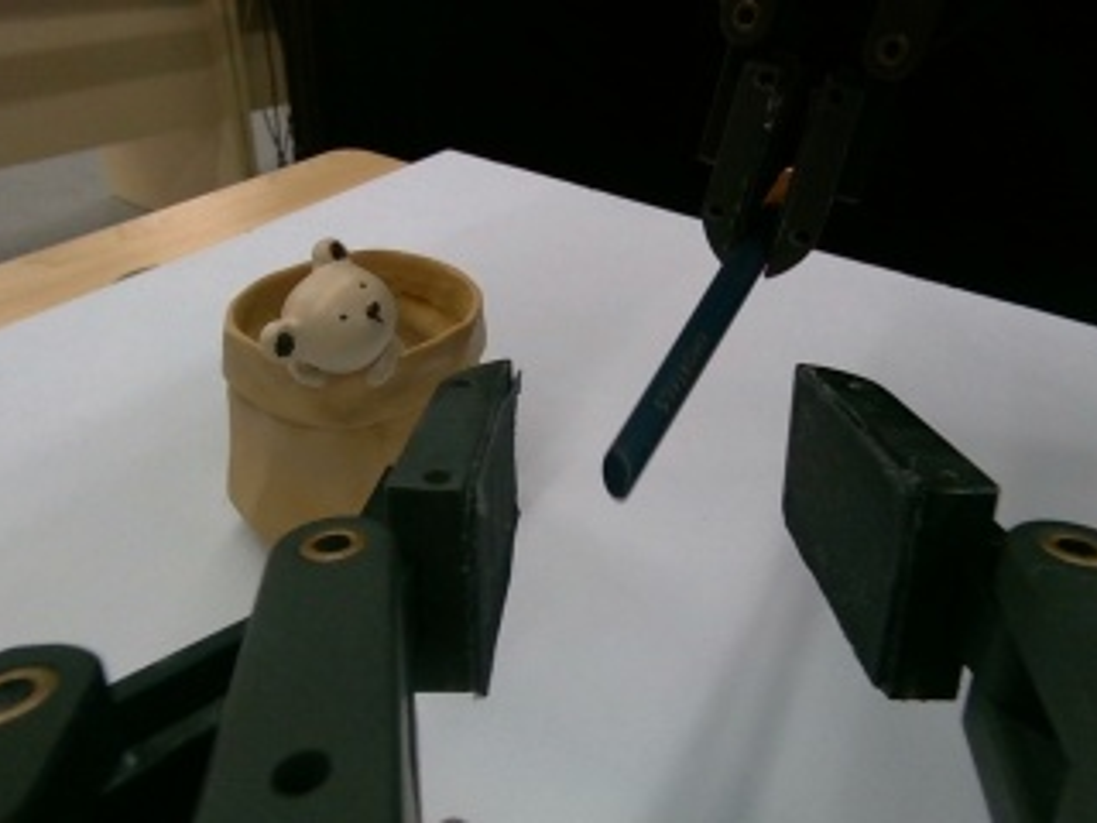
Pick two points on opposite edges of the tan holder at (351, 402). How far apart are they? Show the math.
Physical size ≈ 9.5 cm
Edges: (230, 489), (414, 254)
Size in the image = √((414 - 230)² + (489 - 254)²) = 298 px
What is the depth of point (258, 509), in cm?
22.3
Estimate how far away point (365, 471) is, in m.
0.210
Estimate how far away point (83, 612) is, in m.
0.216
